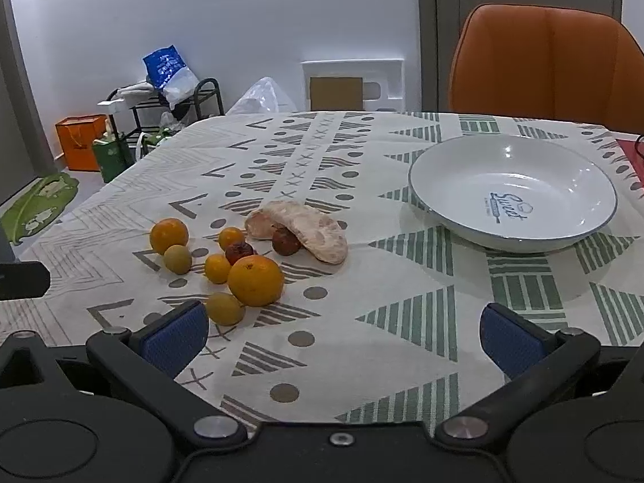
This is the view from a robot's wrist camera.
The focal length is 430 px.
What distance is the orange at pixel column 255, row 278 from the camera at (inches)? Maybe 12.2 inches.
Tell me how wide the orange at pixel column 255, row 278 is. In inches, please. roughly 1.7 inches
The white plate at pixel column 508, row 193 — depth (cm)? It's roughly 42.0 centimeters from the lens.
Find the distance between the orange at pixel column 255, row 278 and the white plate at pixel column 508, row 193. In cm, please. They're about 27.0 centimeters apart.
